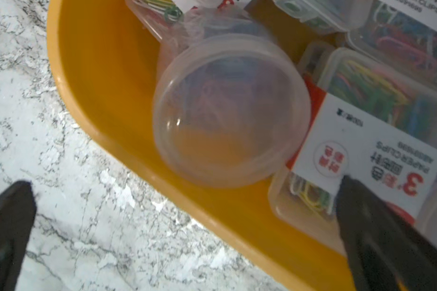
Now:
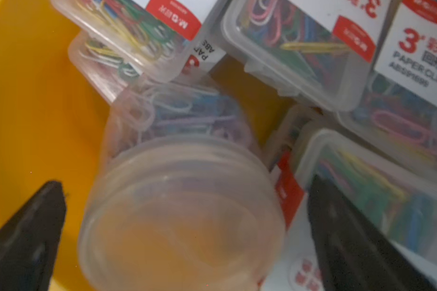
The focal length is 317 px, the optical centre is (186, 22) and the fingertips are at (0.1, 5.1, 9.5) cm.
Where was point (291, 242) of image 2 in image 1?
[316, 132]
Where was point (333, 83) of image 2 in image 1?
[345, 8]
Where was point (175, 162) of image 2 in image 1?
[225, 51]
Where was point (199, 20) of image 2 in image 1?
out of view
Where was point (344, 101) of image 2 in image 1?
[354, 20]
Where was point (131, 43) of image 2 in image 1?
out of view
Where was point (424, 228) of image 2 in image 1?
[421, 124]
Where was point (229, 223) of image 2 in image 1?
[267, 99]
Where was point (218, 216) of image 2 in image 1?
[259, 93]
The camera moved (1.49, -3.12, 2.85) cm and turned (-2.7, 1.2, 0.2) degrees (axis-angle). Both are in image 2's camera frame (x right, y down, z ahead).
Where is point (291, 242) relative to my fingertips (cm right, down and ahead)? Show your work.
Same point in image 1: (316, 132)
Lens distortion: small
Without the rotation = (316, 132) rotated by (2.7, -1.2, -0.2) degrees = (307, 114)
Disparity in y = 114 - 242 = -128 px
Pixels from centre = 114 - 22 = 92 px
Depth = (focal length * move down - pixels from centre * move ahead) / disparity = (317 * (-3.12) - 92 * 2.85) / (-128) = (-989.04 - 262.2) / (-128) = -1251.24 / (-128) = 9.8 cm
Right of the camera: about 3.3 cm
Down from the camera: about 6.4 cm
From the fingertips = (right, down, depth) - fingertips = (3.3, 6.4, 9.8) - (0.1, 5.1, 9.5) = (3.2, 1.3, 0.3) cm
Between the fingers? maybe
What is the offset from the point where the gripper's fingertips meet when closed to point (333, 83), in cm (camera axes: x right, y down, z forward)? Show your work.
Same point in image 1: (345, 8)
Lens distortion: small
Without the rotation = (345, 8) rotated by (2.7, -1.2, -0.2) degrees = (337, -7)
Disparity in y = -7 - 83 = -90 px
Pixels from centre = -7 - 22 = -29 px
Depth = (focal length * move down - pixels from centre * move ahead) / disparity = (317 * (-3.12) - (-29) * 2.85) / (-90) = (-989.04 - (-82.65)) / (-90) = -906.39 / (-90) = 10.1 cm
Right of the camera = (x - centre x) * depth / focal length = (333 - 186) * 10.1 / 317 = 4.7 cm
Down from the camera = (y - centre y) * depth / focal length = (83 - 22) * 10.1 / 317 = 1.9 cm
From the fingertips = (right, down, depth) - fingertips = (4.7, 1.9, 10.1) - (0.1, 5.1, 9.5) = (4.6, -3.2, 0.6) cm
Between the fingers? no
